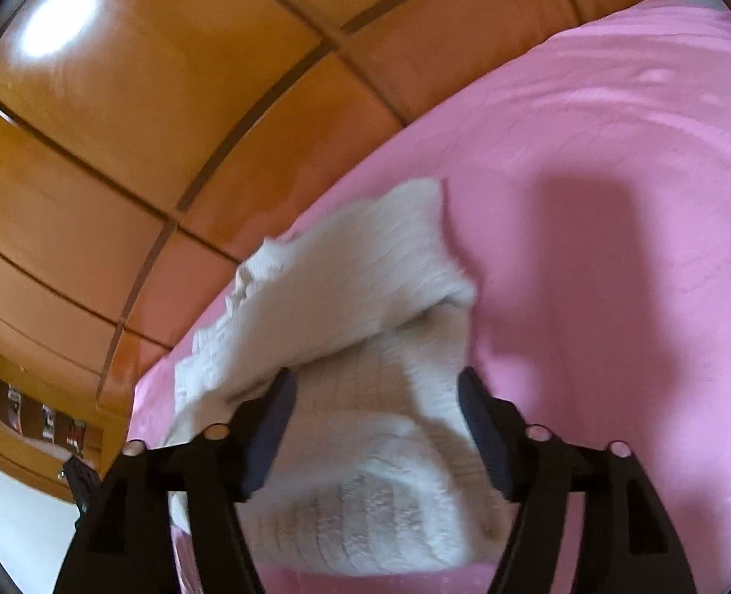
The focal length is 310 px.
<question>What's the range from the camera to the surface at x=201, y=463? Give it in m. Answer in JSON.</question>
<answer>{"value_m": 0.064}</answer>
<question>The surface at x=532, y=327 is how far from the camera? Give it in m. Answer in JSON.</question>
<answer>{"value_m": 0.154}</answer>
<question>Depth order question: does the surface at x=118, y=348 come after the surface at x=354, y=111 going away from the camera? Answer in JSON.</question>
<answer>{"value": true}</answer>
<question>What's farther from the viewpoint: the surface at x=438, y=45 or the surface at x=206, y=212? Answer in JSON.</question>
<answer>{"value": "surface at x=206, y=212"}</answer>
